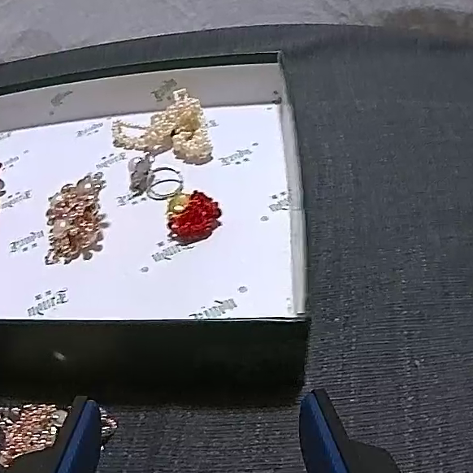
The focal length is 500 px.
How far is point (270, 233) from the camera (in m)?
0.22
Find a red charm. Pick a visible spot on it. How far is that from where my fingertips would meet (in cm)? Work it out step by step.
Where the fingertips would meet: pixel (205, 421), depth: about 12.9 cm
Red charm: pixel (196, 221), depth: about 22.0 cm
Ahead = object depth - fingertip depth = 22.0 - 12.9 = 9.1 cm
Right of the fingertips: about -0.3 cm
Down from the fingertips: about -6.4 cm
Straight-line distance = sqrt(ahead^2 + right^2 + down^2) = sqrt(9.1^2 + (-0.3)^2 + (-6.4)^2) = 11.1 cm
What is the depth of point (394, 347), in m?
0.17
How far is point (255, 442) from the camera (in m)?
0.15
